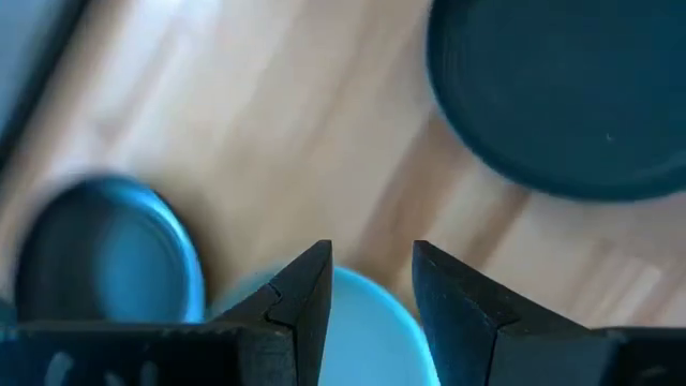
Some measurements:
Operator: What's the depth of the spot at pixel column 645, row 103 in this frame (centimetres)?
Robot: Approximately 20.9cm
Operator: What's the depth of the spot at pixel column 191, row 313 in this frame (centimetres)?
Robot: Approximately 27.0cm
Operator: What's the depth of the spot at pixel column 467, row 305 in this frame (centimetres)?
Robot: Approximately 6.9cm
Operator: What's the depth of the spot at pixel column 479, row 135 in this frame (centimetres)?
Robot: Approximately 22.1cm
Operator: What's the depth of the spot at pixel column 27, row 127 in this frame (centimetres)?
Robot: Approximately 33.2cm
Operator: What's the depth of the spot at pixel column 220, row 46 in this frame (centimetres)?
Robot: Approximately 28.8cm
